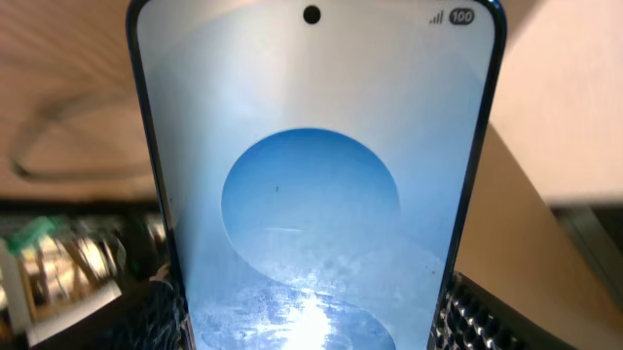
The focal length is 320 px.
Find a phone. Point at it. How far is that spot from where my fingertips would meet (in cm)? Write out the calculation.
Where the fingertips would meet: pixel (310, 287), depth ≈ 9.5 cm
Phone: pixel (316, 98), depth ≈ 6.8 cm
Forward = object depth - fingertip depth = 6.8 - 9.5 = -2.7 cm
Right of the fingertips ≈ 0.2 cm
Down from the fingertips ≈ -5.0 cm
Straight-line distance = √(forward² + right² + down²) = √((-2.7)² + 0.2² + (-5.0)²) = 5.7 cm
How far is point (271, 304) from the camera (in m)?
0.091
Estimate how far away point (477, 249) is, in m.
0.865
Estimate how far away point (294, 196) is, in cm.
7.8
